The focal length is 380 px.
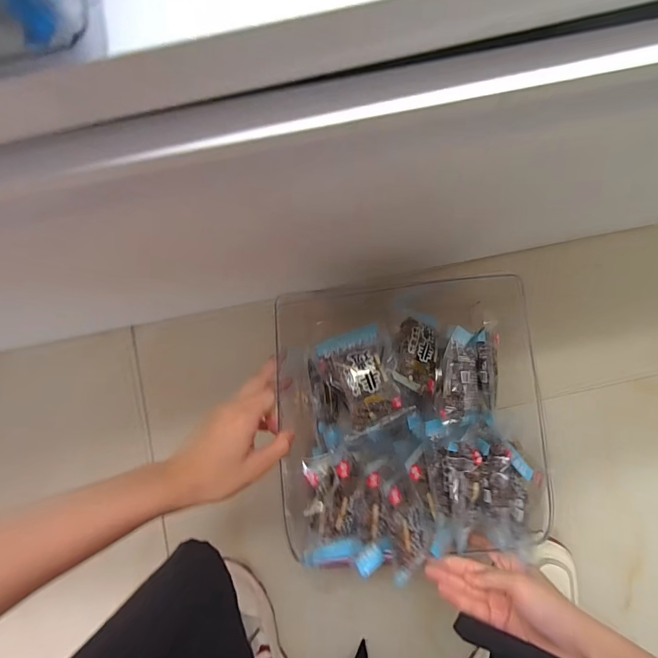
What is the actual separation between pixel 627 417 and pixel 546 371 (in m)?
0.115

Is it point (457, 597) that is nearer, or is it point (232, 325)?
point (457, 597)

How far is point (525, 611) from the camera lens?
325 millimetres

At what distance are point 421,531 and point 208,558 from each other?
21.3 cm

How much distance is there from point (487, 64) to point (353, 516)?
1.229ft

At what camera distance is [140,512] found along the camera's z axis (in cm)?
28.5

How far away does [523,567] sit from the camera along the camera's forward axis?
34.8 cm

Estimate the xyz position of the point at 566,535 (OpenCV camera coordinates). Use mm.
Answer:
(319, 277, 485)

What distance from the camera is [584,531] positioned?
1.574 ft

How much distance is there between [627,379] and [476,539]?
0.308 m

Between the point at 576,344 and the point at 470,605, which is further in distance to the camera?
the point at 576,344

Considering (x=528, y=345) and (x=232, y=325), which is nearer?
(x=528, y=345)

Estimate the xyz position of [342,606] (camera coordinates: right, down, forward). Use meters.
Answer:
(0.019, 0.356, 0.488)

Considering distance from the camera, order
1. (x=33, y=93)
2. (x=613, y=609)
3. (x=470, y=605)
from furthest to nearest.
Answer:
(x=613, y=609) > (x=470, y=605) > (x=33, y=93)

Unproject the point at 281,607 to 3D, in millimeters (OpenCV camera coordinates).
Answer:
(-59, 359, 497)

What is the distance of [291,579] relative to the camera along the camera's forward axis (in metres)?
0.502

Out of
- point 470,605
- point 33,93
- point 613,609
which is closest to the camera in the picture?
point 33,93

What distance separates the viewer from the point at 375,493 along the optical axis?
0.373m

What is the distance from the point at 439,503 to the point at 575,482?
0.258 metres

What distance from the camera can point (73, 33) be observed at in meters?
0.130

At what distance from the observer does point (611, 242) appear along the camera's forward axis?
0.473 meters

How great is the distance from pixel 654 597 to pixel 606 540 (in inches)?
3.04

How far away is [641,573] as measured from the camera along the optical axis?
44.9cm
